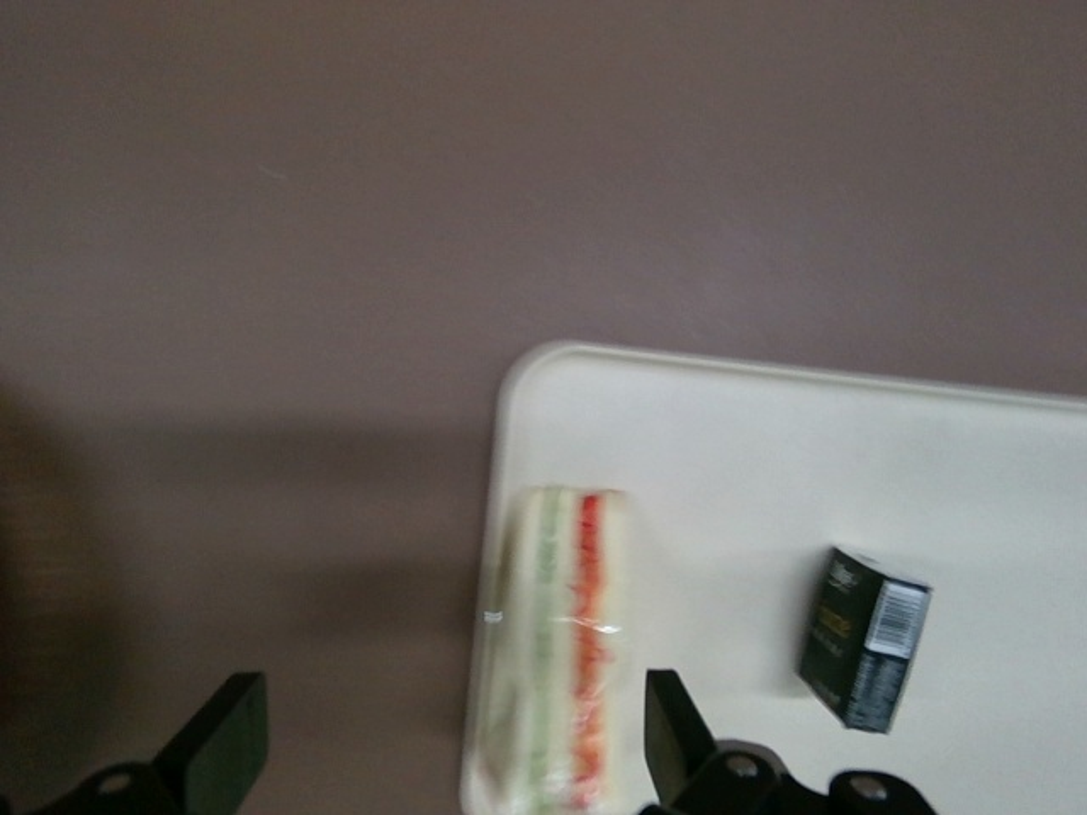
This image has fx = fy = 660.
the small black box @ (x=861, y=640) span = 7.6 cm
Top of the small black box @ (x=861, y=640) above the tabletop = 4.9 cm
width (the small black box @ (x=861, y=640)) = 4.9 cm
